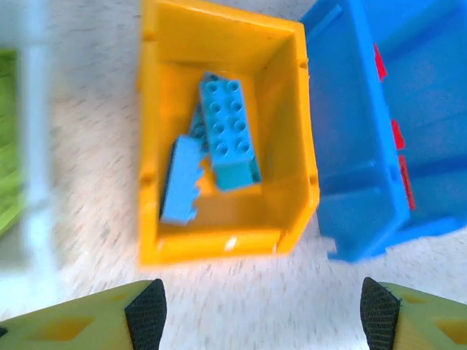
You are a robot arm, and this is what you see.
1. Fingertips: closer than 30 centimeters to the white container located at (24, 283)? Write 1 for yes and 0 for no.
1
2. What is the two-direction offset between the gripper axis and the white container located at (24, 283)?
left: 16.2 centimeters, down: 8.5 centimeters
